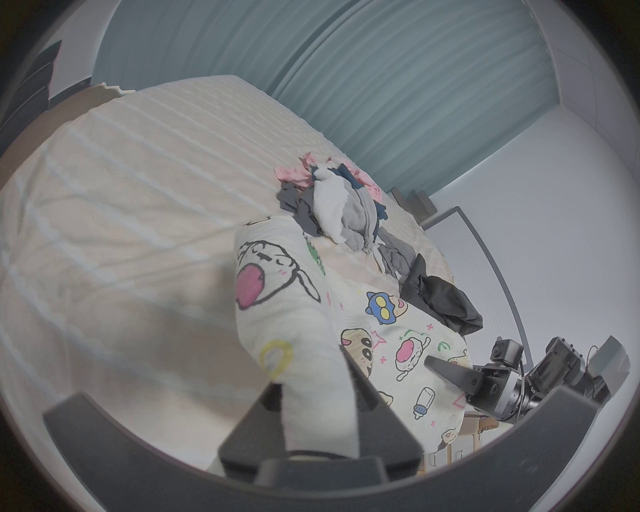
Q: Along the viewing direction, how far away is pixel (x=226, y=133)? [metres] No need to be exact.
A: 0.35
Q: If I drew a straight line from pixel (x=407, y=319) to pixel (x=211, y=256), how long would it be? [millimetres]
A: 288
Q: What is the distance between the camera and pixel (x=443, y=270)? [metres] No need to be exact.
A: 0.97
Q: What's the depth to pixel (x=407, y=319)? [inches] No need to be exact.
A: 9
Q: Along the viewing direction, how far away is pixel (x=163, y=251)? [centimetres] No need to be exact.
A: 17
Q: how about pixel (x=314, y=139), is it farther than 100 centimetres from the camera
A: No
